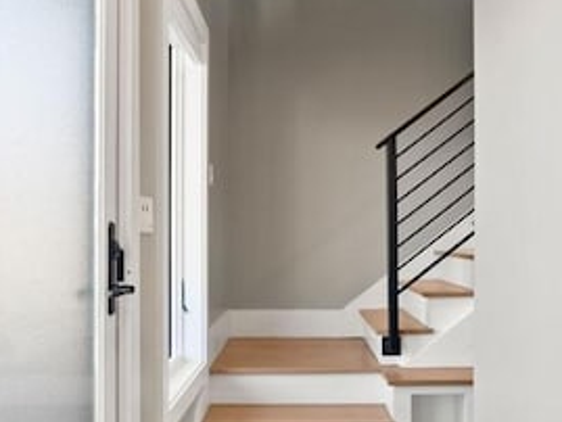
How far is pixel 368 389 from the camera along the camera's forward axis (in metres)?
3.54

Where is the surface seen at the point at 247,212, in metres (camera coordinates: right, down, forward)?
(-0.21, 0.01, 4.77)

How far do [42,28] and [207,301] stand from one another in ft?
7.42

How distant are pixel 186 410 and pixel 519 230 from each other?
166cm

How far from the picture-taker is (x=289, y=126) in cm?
480

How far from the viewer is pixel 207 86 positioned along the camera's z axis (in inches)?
146

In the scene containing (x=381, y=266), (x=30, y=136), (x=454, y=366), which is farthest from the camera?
(x=381, y=266)

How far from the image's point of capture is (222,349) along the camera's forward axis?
4.24 m

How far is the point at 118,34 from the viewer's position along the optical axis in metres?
1.92

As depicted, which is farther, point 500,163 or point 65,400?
point 500,163

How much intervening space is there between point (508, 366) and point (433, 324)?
1.73 metres

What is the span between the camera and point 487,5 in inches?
85.8

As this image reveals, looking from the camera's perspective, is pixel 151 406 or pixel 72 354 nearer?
pixel 72 354

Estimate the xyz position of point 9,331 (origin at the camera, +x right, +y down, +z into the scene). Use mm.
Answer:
(-473, 211, 1286)

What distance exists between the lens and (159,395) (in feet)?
7.96

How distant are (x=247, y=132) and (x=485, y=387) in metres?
2.98

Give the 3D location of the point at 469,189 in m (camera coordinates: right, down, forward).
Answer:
(1.23, -0.14, 4.70)

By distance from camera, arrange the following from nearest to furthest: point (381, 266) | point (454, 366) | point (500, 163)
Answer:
point (500, 163) → point (454, 366) → point (381, 266)

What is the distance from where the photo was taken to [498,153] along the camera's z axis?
6.75 feet

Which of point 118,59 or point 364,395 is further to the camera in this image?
point 364,395

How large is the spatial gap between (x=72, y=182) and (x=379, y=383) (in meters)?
2.31

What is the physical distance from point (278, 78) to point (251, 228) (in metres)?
1.00

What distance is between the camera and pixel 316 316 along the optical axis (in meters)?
4.73
